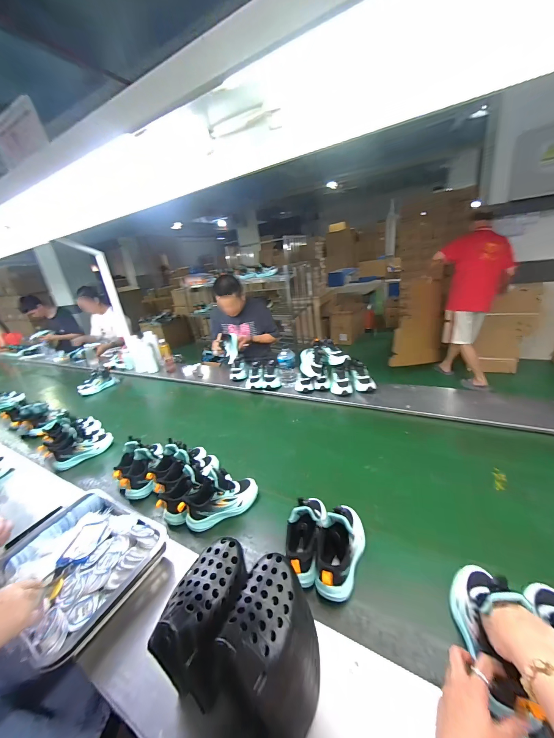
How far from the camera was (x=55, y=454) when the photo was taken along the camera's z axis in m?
1.01

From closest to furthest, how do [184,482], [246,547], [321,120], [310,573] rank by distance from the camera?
[310,573]
[246,547]
[184,482]
[321,120]

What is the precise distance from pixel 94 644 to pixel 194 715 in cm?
22.0

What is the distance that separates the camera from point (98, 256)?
1.60 m

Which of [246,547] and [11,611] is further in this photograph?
[246,547]

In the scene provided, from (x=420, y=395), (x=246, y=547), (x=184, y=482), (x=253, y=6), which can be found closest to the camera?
(x=253, y=6)

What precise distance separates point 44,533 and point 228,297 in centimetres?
135.6

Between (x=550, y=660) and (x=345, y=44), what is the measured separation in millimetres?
1824

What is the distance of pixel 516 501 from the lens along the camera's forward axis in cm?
65.5

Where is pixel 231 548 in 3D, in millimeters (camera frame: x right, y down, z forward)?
(-72, 284, 442)

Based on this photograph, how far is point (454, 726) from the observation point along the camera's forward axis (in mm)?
336

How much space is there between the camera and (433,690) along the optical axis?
40.8cm

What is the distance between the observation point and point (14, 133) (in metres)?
0.99

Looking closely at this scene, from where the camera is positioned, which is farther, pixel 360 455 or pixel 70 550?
pixel 360 455

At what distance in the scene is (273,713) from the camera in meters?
0.35

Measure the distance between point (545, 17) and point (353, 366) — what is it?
1110 millimetres

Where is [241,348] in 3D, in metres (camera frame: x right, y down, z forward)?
(-0.226, -0.131, 1.801)

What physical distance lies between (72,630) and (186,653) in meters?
0.29

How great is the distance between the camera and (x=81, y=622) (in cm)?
48.4

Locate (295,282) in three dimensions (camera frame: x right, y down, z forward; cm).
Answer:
(15.0, -68.9, 223.2)

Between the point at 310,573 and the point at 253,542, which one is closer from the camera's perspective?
the point at 310,573

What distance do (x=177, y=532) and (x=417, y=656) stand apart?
54.9cm

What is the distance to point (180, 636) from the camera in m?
0.33
